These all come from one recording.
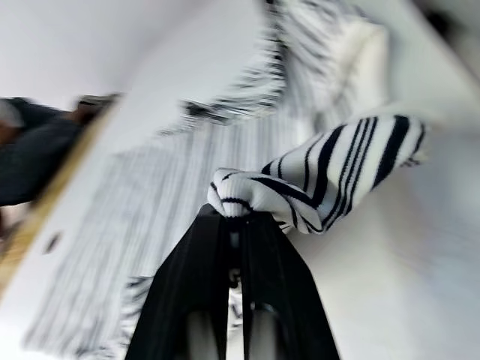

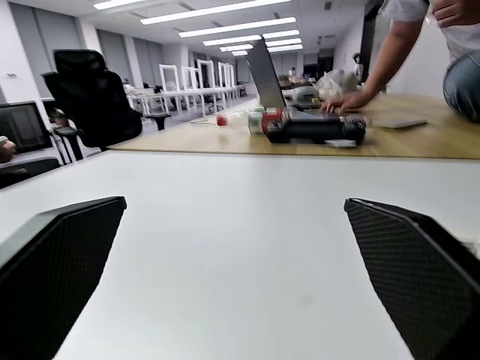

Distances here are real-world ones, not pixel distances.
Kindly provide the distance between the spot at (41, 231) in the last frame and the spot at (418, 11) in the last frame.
~99.0 centimetres
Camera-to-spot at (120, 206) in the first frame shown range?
~31.3 centimetres
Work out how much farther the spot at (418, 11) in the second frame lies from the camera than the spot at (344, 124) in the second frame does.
~17.7 centimetres
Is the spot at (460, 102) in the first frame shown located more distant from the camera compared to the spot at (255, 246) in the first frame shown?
yes
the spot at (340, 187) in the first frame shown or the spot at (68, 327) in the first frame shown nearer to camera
the spot at (340, 187) in the first frame shown
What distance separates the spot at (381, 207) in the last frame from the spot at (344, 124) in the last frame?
~45.9 centimetres
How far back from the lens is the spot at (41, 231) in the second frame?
~6.0 centimetres
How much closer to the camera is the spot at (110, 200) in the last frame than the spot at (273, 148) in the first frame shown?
11.5 centimetres
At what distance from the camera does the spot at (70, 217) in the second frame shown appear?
~6.8 centimetres
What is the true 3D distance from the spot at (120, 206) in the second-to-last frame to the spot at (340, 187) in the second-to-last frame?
~30.0 centimetres
